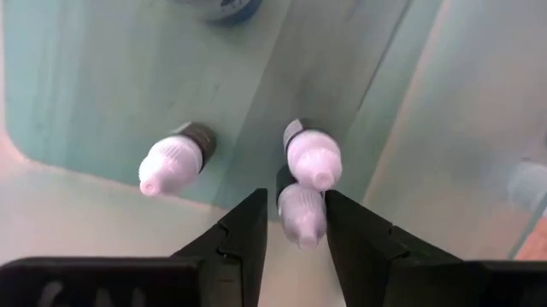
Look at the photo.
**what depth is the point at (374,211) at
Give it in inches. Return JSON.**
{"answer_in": 5}

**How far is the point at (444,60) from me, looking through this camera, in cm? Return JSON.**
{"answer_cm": 11}

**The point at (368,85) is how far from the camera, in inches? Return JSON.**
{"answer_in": 5}

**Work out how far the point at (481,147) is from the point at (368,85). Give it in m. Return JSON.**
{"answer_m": 0.06}

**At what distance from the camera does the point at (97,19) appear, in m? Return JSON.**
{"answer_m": 0.11}

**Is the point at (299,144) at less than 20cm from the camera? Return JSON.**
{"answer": true}

